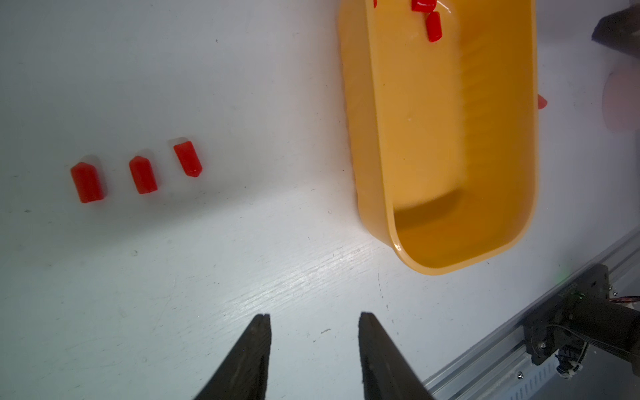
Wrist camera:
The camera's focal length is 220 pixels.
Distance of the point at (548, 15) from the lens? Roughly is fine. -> 11 inches
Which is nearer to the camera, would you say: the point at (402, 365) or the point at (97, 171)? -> the point at (402, 365)
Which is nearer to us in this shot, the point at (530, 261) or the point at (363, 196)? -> the point at (363, 196)
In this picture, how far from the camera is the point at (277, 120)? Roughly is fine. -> 7 inches
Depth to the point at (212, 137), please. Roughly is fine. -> 7 inches
